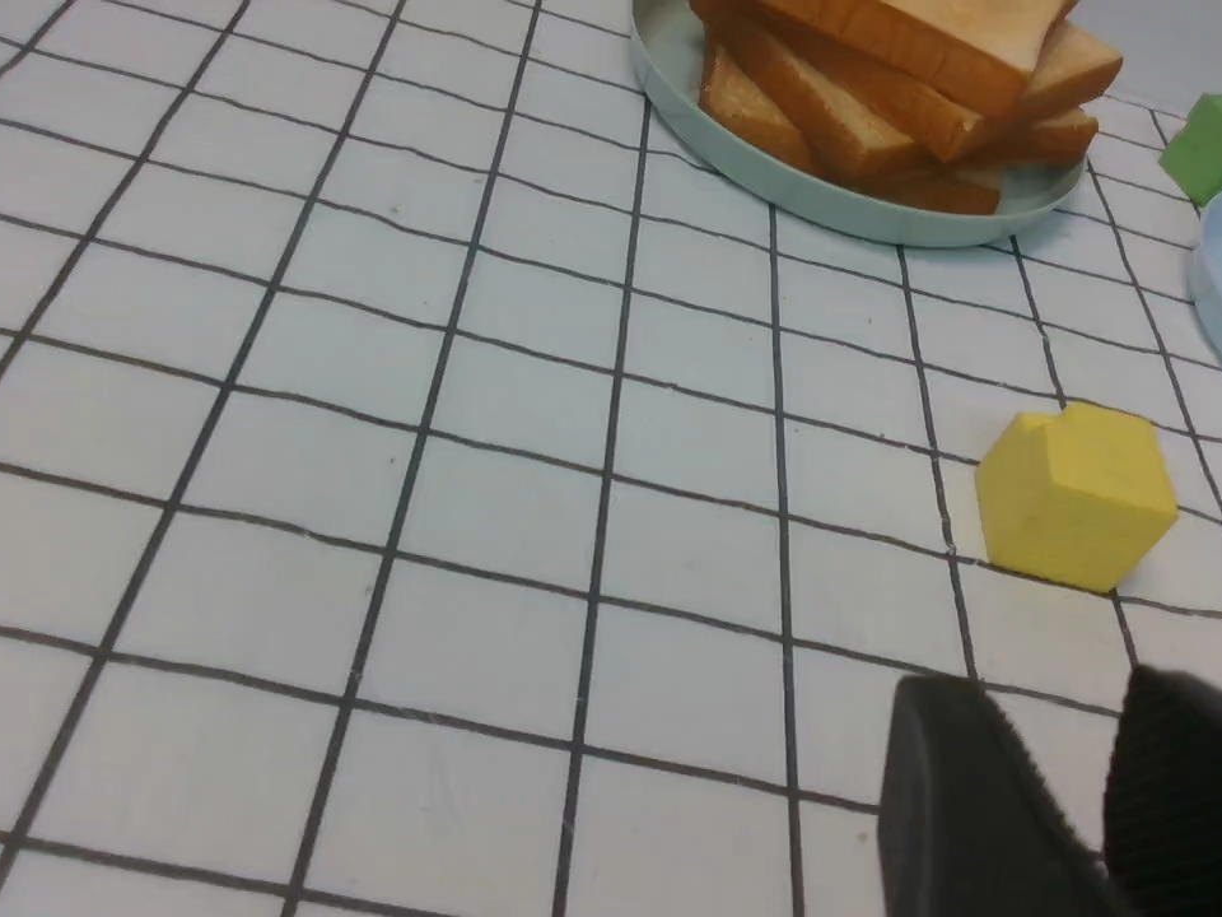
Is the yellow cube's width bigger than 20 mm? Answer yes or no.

Yes.

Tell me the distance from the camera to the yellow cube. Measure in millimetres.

305 mm.

